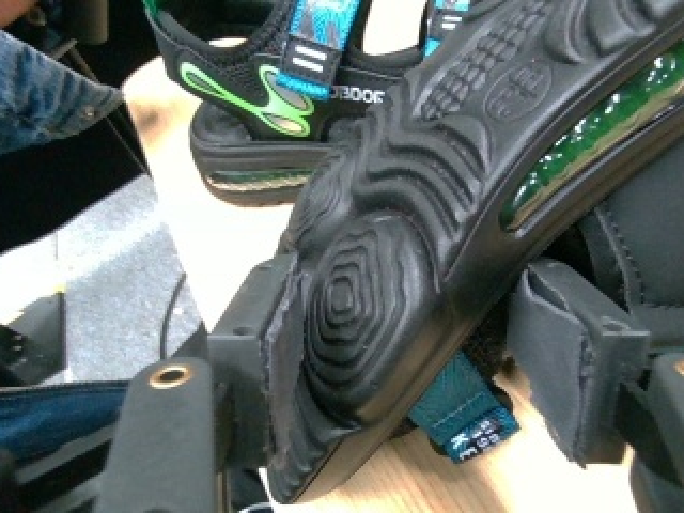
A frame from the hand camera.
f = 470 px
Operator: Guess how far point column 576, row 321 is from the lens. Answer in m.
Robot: Roughly 0.068 m
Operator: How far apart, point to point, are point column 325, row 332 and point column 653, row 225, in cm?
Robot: Roughly 7.4 cm
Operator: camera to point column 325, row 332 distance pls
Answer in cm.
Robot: Roughly 9.0 cm
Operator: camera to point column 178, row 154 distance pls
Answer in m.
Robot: Roughly 0.276 m
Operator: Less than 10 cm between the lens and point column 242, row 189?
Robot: No
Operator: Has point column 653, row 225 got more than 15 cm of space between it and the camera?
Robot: No
